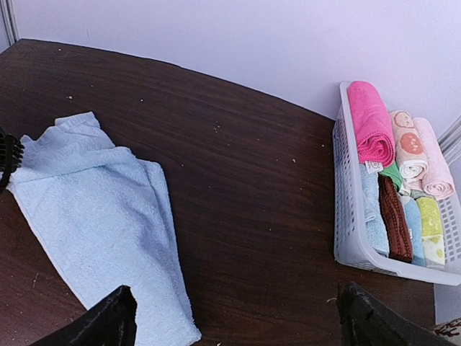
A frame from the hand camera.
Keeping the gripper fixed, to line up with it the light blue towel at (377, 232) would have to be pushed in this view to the left.
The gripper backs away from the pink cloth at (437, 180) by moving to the left.
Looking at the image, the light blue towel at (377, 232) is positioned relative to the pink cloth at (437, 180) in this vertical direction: down.
